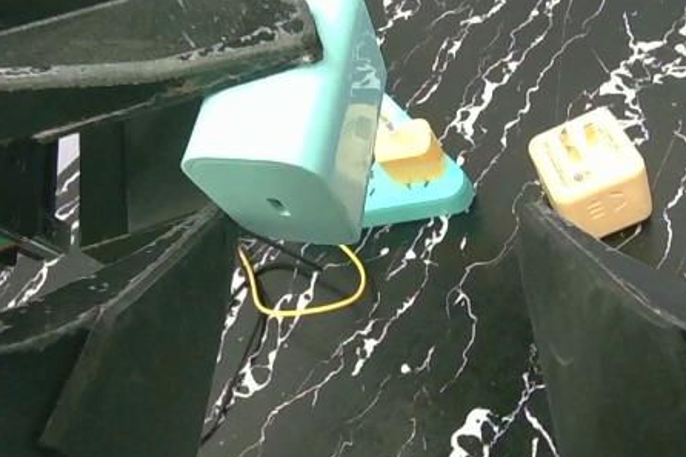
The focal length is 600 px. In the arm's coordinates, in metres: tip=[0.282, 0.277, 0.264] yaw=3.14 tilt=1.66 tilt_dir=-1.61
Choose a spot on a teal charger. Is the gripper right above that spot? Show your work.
Teal charger: at (279, 153)
Where the gripper would land: (375, 218)
Offset right in the image: about 0.003 m
Offset up in the image: about -0.023 m, ignoring height (the point only appears above the landing spot because of the viewpoint)
Image right, in the arm's axes = (cos(yaw), sin(yaw)) = (cos(3.14), sin(3.14)) = (-1.000, 0.002)
Image up, in the arm's axes = (-sin(yaw), cos(yaw)) = (-0.002, -1.000)
Move = offset right * image right + offset up * image up = 0.003 * (-1.000, 0.002) + (-0.023) * (-0.002, -1.000) = (-0.003, 0.023) m
Target = tip + move = (0.282, 0.277) + (-0.003, 0.023) = (0.279, 0.300) m
Length of the move = sqrt((-0.003)^2 + 0.023^2) = 0.023 m
Lined up (within 0.02 m)? 0.023 >= 0.02, so no
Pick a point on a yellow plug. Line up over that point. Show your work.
Yellow plug: at (589, 168)
Where the gripper would land: (375, 218)
Offset right in the image: about 0.067 m
Offset up in the image: about 0.151 m
Image right, in the arm's axes = (cos(yaw), sin(yaw)) = (cos(3.14), sin(3.14)) = (-1.000, 0.002)
Image up, in the arm's axes = (-sin(yaw), cos(yaw)) = (-0.002, -1.000)
Move = offset right * image right + offset up * image up = 0.067 * (-1.000, 0.002) + 0.151 * (-0.002, -1.000) = (-0.067, -0.151) m
Target = tip + move = (0.282, 0.277) + (-0.067, -0.151) = (0.215, 0.126) m
Length of the move = sqrt((-0.067)^2 + (-0.151)^2) = 0.165 m
Lined up before the move (within 0.02 m)? 0.165 >= 0.02, so no
